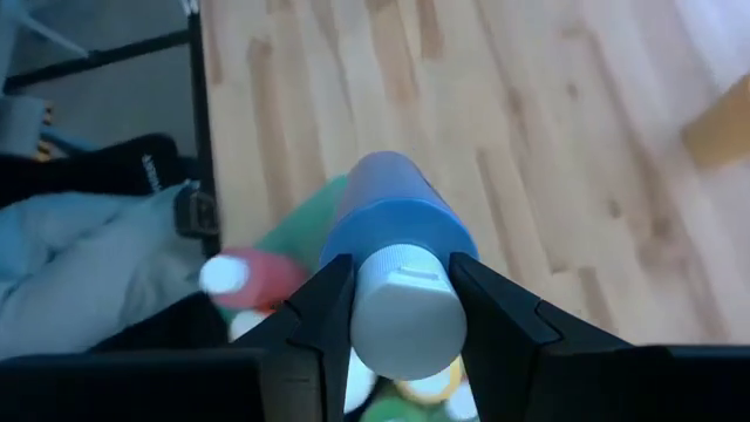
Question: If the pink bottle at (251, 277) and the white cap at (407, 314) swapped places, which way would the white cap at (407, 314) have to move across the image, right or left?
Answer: Left

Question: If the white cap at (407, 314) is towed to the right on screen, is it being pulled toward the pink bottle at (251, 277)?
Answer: No

